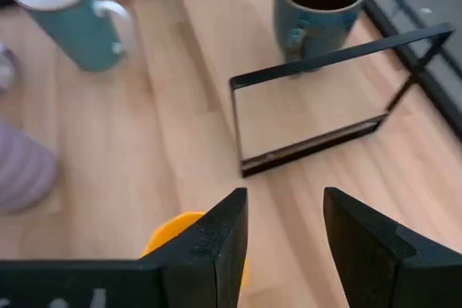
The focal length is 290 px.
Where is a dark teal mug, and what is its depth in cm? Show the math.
Position in the image: (312, 38)
Opposite edges: (274, 23), (353, 23)
Size in the image = 353 − 274 = 79 px
Physical size ≈ 8.7 cm
Distance from the camera = focal length × physical size ÷ size in the image = 290 × 8.7 ÷ 79 = 31.9 cm
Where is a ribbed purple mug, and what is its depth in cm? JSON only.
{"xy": [15, 161], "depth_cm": 30.6}
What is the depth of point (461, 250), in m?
0.341
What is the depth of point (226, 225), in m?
0.074
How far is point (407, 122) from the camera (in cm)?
42.2
